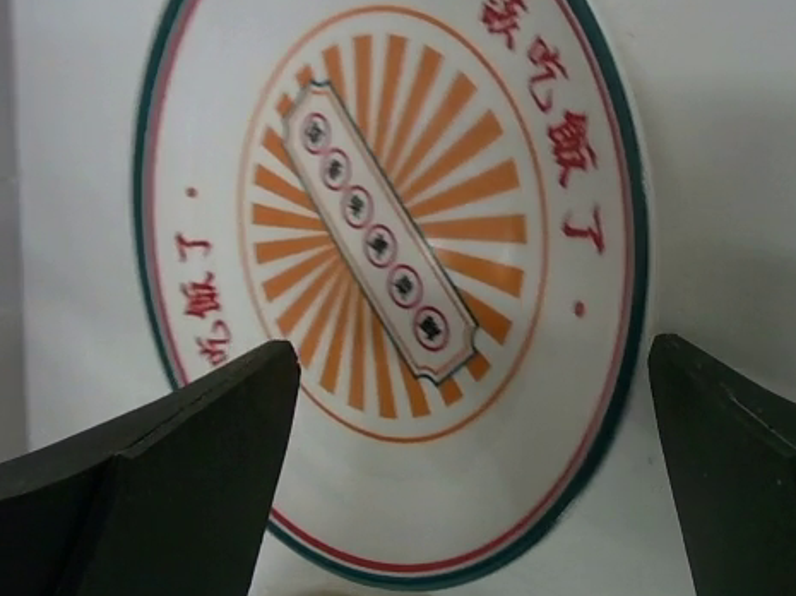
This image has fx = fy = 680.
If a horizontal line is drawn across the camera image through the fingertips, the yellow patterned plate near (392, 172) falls above it.
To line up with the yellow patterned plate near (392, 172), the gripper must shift left.
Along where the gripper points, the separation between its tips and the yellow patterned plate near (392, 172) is 0.050 m.
